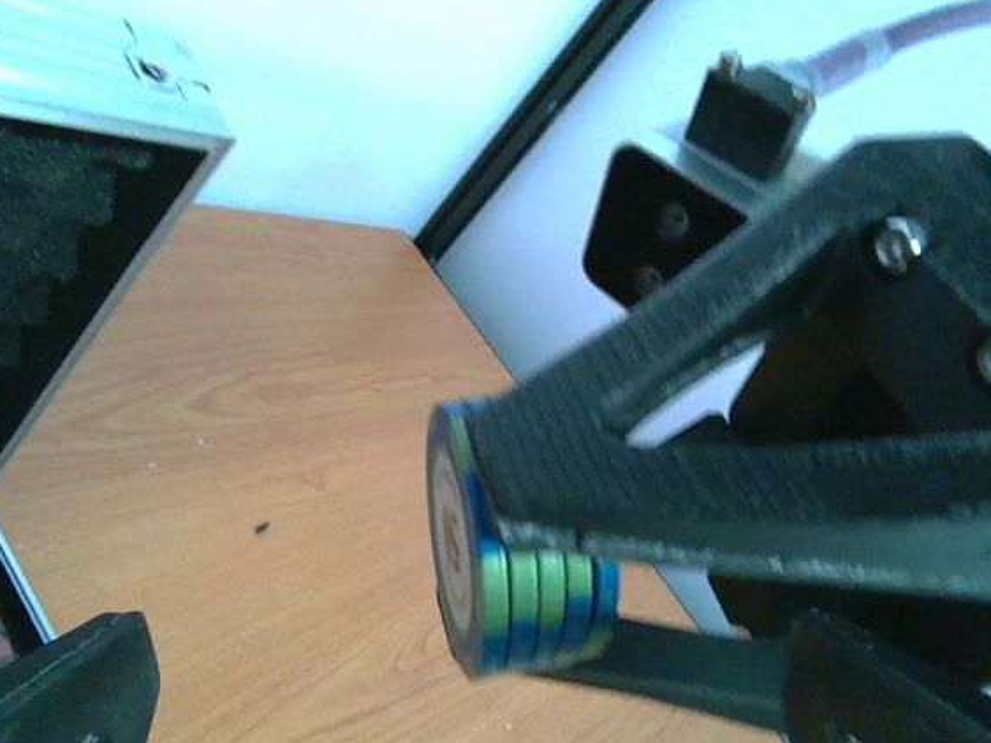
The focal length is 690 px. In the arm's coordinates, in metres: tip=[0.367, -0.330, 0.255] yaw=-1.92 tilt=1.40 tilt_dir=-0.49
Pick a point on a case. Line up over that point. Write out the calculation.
Case: pixel (88, 159)
Where the gripper would land: (468, 658)
Offset right in the image ≈ -0.091 m
Offset up in the image ≈ 0.104 m
Image right, in the arm's axes = (cos(yaw), sin(yaw)) = (cos(-1.92), sin(-1.92)) = (-0.342, -0.940)
Image up, in the arm's axes = (-sin(yaw), cos(yaw)) = (0.940, -0.342)
Move = offset right × image right + offset up × image up = -0.091 × (-0.342, -0.940) + 0.104 × (0.940, -0.342) = (0.129, 0.050) m
Goal = tip + move = (0.367, -0.330) + (0.129, 0.050) = (0.496, -0.280) m
Length of the move = √(0.129² + 0.050²) = 0.138 m
Lined up before the move (within 0.02 m)? 0.138 ≥ 0.02, so no
